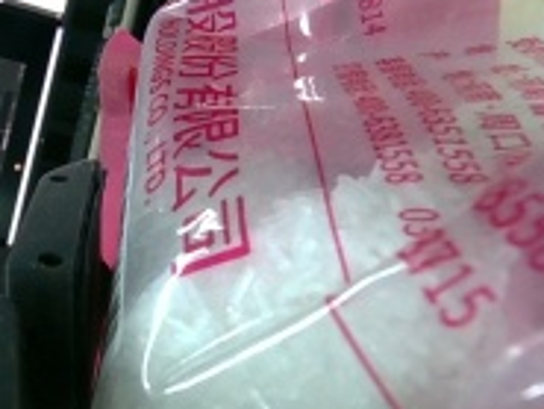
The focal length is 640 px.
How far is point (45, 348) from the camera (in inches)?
3.12

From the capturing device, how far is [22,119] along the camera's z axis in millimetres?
1475

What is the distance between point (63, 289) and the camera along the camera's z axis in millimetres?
82

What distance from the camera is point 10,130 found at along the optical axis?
4.823 ft

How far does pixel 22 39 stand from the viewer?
1.458 m

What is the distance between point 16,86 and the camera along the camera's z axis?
1.464m

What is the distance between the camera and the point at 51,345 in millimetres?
79

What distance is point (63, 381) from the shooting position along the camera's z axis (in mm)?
78
